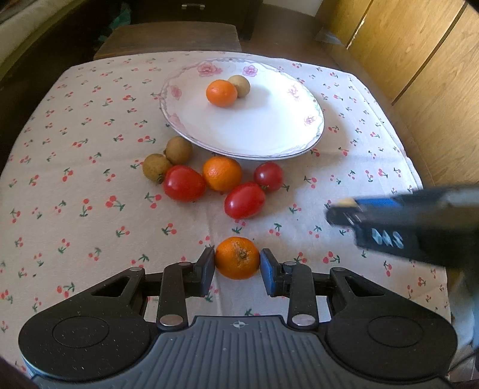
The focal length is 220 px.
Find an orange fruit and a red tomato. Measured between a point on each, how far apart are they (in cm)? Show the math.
Orange fruit: pixel (236, 257), depth ≈ 13.8 cm
Red tomato: pixel (245, 201), depth ≈ 18.1 cm
Offset across the image ≈ 3.5 cm
Depth offset = 18.1 - 13.8 = 4.3 cm
Distance = √(offset across the image² + depth offset²) = √(3.5² + 4.3²) = 5.5 cm
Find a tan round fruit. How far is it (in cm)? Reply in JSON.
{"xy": [242, 84], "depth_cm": 24.6}
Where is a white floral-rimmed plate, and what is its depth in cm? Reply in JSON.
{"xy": [278, 122], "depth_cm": 25.2}
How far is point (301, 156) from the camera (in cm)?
24.1
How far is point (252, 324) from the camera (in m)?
0.06
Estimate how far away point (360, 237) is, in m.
0.12
